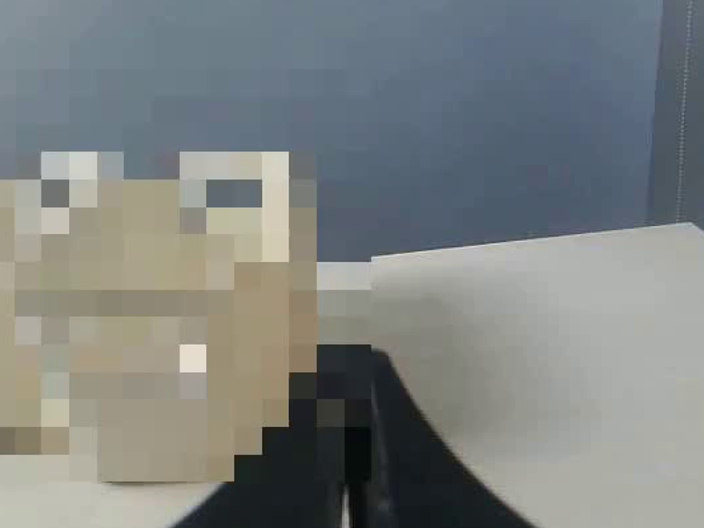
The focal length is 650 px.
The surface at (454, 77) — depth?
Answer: 91.1 cm.
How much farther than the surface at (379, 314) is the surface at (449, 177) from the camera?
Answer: 38.4 cm.
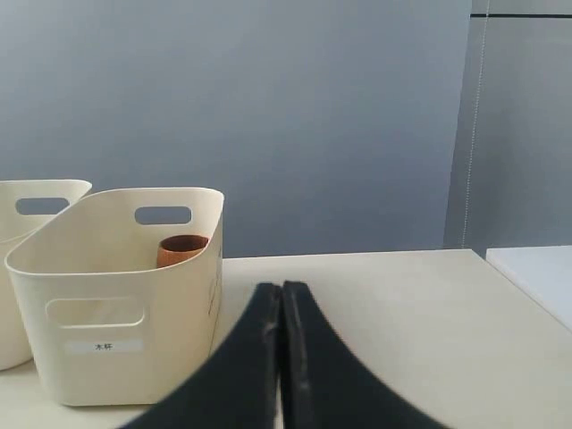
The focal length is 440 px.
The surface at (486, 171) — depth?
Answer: 100.5 cm.
